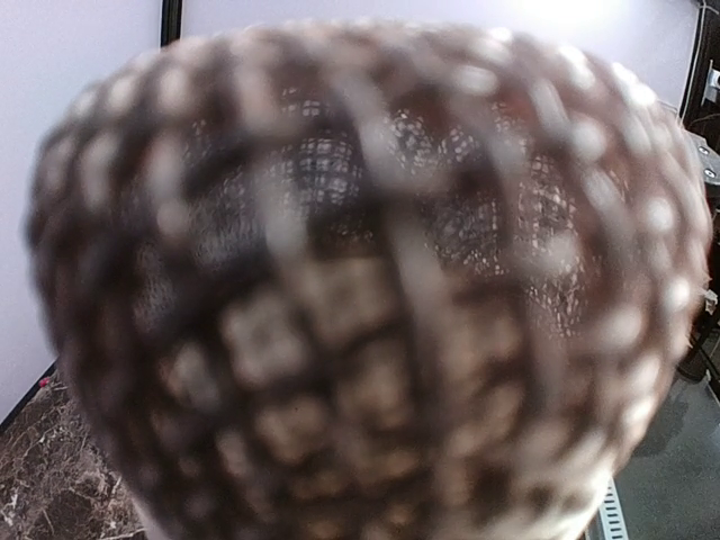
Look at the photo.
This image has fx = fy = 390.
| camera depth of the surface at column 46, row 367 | 18.5 inches |
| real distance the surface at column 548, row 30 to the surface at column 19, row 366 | 39.5 inches |
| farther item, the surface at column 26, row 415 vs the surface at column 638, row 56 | The surface at column 638, row 56 |
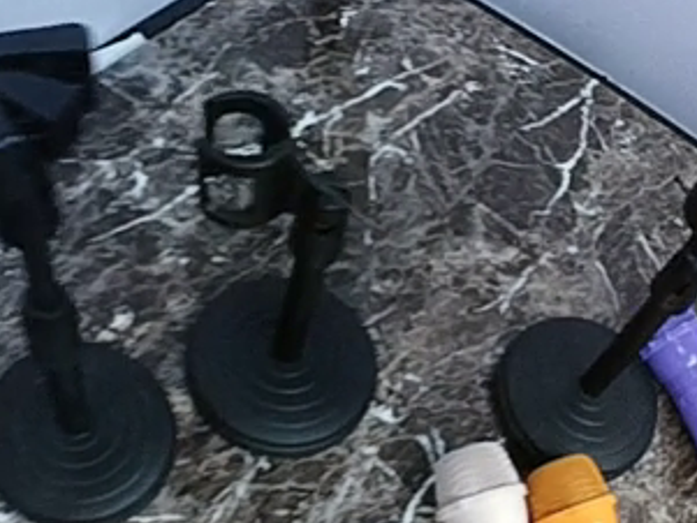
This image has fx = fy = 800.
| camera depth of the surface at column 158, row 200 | 20.3 inches |
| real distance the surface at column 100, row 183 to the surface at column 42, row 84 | 12.9 inches |
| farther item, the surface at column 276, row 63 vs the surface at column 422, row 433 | The surface at column 276, row 63 |
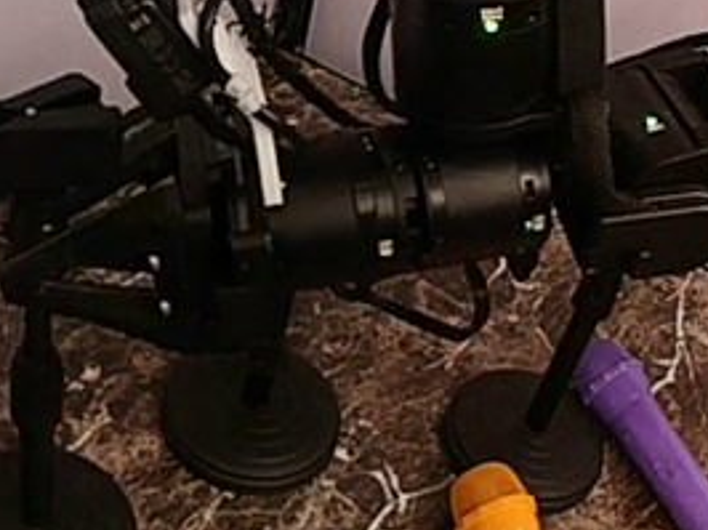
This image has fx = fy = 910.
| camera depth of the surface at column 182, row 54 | 10.9 inches |
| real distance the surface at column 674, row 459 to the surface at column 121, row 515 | 13.8 inches |
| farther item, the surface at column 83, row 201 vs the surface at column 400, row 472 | The surface at column 400, row 472 |
